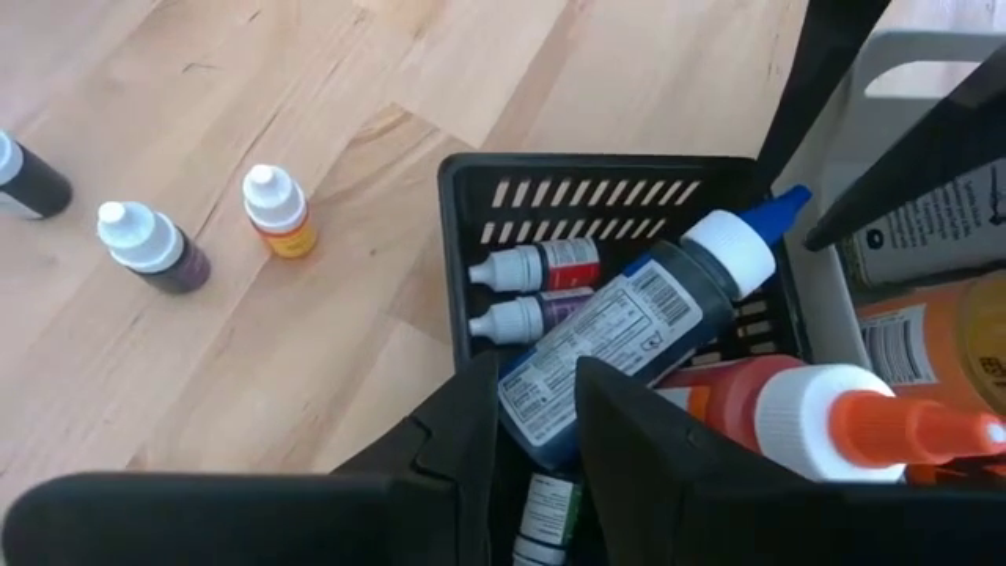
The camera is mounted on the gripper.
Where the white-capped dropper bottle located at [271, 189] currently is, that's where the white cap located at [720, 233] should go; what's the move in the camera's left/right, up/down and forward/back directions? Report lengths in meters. left: 0.132 m, up: 0.012 m and back: 0.003 m
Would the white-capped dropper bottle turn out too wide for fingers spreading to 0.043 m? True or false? false
